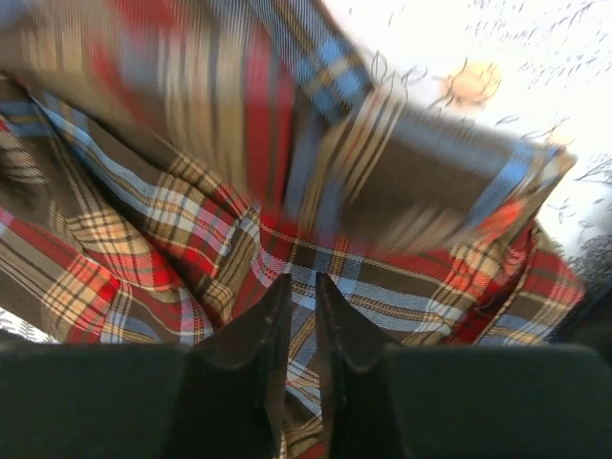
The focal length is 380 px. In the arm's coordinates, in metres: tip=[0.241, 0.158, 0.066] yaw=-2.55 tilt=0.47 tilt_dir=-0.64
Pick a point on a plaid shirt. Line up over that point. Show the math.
Plaid shirt: pixel (158, 117)
Going straight down, the gripper lands at: (311, 256)
Error right in the image ≈ -0.072 m
Error up in the image ≈ 0.058 m
Image right, in the arm's axes = (cos(yaw), sin(yaw)) = (cos(-2.55), sin(-2.55)) = (-0.830, -0.558)
Image up, in the arm's axes = (-sin(yaw), cos(yaw)) = (0.558, -0.830)
Move = error right · image right + error up · image up = -0.072 · (-0.830, -0.558) + 0.058 · (0.558, -0.830) = (0.092, -0.008) m
Goal = tip + move = (0.241, 0.158) + (0.092, -0.008) = (0.333, 0.150) m
Distance to move = √(0.092² + (-0.008)²) = 0.092 m
Lined up before moving (within 0.02 m)? 0.092 ≥ 0.02, so no
